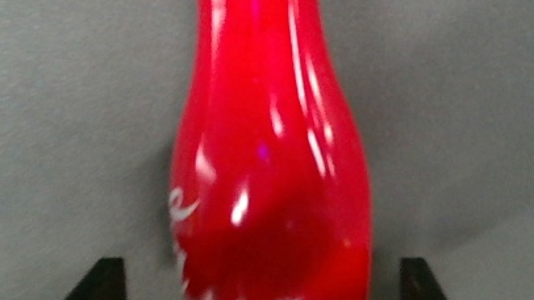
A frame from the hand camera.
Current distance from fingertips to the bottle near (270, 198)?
The Euclidean distance from the gripper fingertips to the bottle near (270, 198) is 5 centimeters.
